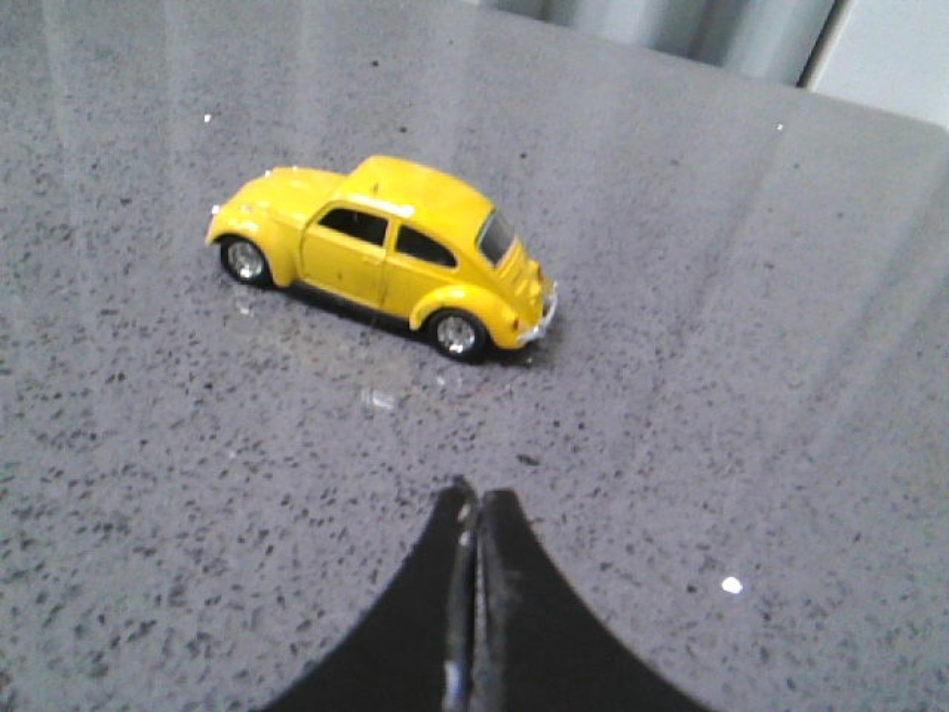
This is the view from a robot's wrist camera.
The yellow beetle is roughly 1.9in across.
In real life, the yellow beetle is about 4.1in long.
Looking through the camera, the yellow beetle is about 8.1in away.
